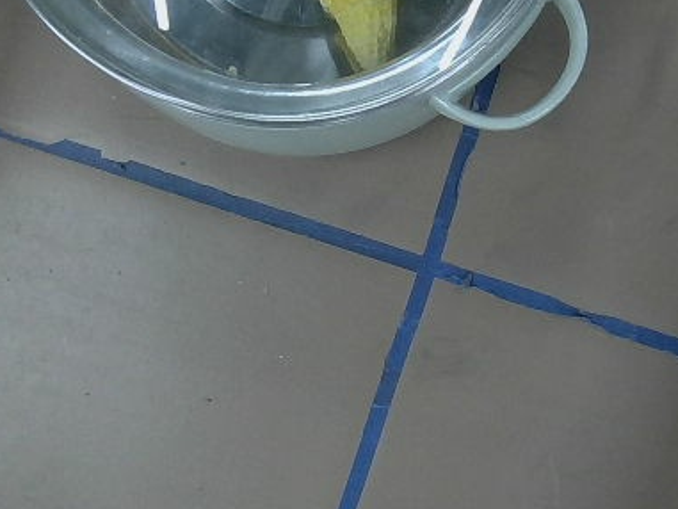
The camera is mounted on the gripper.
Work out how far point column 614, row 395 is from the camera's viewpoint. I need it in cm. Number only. 46.0
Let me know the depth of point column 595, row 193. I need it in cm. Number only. 45.5
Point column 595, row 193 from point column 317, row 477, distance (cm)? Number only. 22.4
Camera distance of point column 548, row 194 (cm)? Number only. 45.6
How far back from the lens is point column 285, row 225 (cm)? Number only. 46.2
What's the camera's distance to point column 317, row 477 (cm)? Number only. 46.8
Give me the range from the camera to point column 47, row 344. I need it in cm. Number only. 47.0
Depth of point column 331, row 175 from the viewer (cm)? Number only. 46.0
